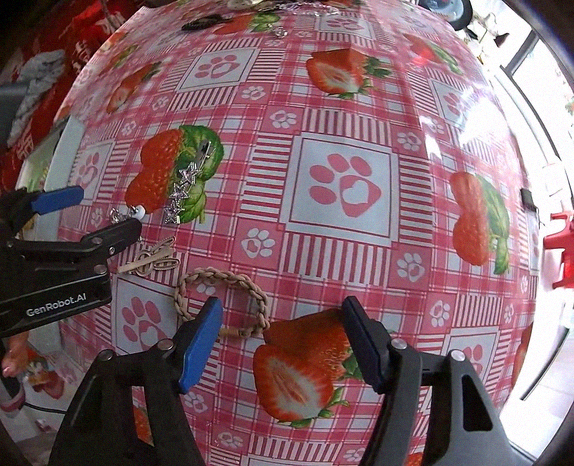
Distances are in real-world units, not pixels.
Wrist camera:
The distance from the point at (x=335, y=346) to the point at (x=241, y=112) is 7.1 in.
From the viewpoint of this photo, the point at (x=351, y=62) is 5.9 in away.
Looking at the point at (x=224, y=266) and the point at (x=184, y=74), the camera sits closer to the point at (x=224, y=266).
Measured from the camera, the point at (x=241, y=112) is 5.9 in away.
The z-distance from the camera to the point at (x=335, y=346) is 4.7 in.
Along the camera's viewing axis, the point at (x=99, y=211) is 5.9 in out.
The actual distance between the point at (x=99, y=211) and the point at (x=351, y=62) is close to 10.9 in.
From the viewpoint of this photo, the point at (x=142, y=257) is 5.5 in away.
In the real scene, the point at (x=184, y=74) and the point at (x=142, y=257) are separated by 7.6 in, point to point.
